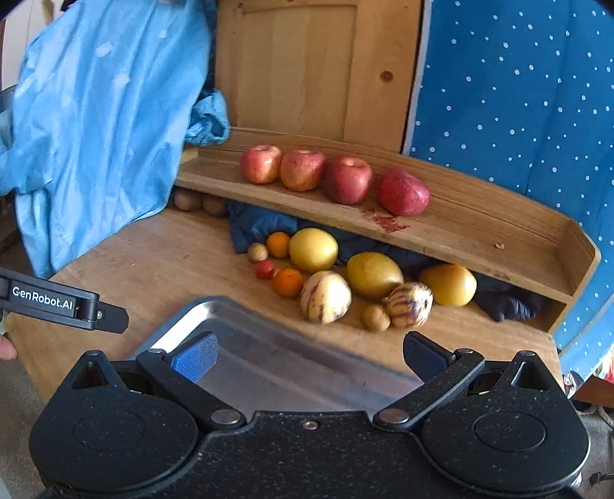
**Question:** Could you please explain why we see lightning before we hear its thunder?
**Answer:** Light travels much faster than sound, so the flash reaches us first.

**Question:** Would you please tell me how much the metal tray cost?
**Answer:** Sorry, I can't tell from the photo.

**Question:** If you measured from the camera, would the empty metal tray at (268, 356) or the red tomato at (264, 269) be closer? Tell me briefly.
**Answer:** Going with the empty metal tray.

**Question:** What depth would a depth sensor at the camera report for pixel (137, 194) (centimetres)? Tell me briefly.
**Answer:** Somewhere near 41.3 cm.

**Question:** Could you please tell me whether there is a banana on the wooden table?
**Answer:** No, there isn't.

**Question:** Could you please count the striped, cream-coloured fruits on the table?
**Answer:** There are two.

